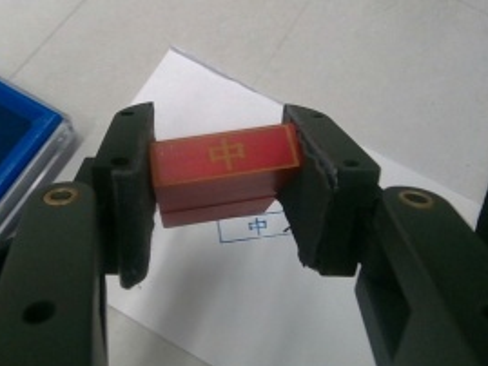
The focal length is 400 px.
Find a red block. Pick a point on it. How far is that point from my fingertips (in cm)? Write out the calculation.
Where the fingertips would meet: at (207, 157), depth ≈ 10.8 cm
Red block: at (220, 171), depth ≈ 7.7 cm
Ahead = object depth - fingertip depth = 7.7 - 10.8 = -3.1 cm
Right of the fingertips ≈ 0.1 cm
Down from the fingertips ≈ 0.4 cm
Straight-line distance = sqrt(ahead^2 + right^2 + down^2) = sqrt((-3.1)^2 + 0.1^2 + 0.4^2) = 3.1 cm
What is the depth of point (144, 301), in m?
0.142
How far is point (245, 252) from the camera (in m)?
0.150
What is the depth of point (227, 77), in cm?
17.7
